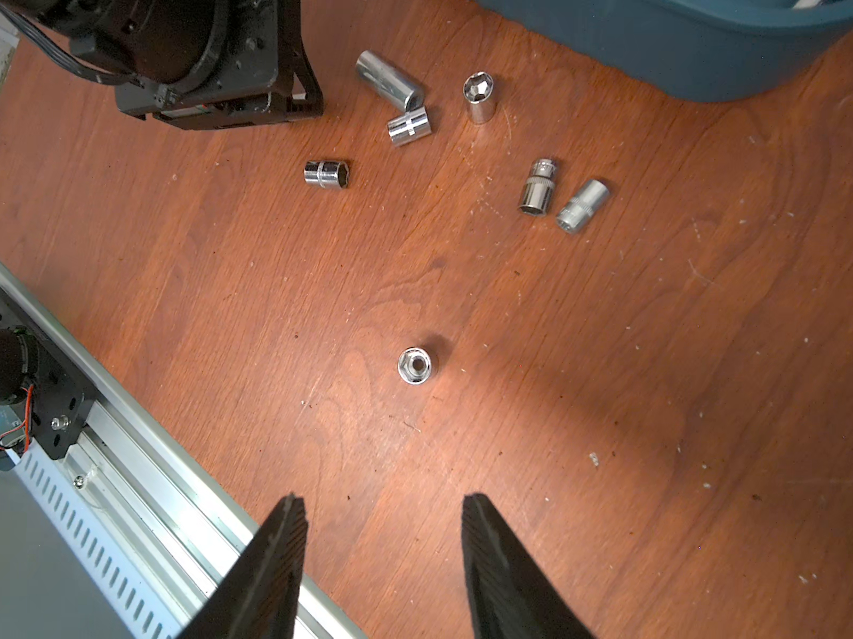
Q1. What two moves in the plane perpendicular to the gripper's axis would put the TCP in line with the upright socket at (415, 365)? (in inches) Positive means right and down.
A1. [0.5, 1.1]

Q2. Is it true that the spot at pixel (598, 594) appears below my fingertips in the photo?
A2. yes

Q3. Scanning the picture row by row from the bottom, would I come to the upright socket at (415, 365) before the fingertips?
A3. no

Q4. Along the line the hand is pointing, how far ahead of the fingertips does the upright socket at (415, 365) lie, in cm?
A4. 11.0

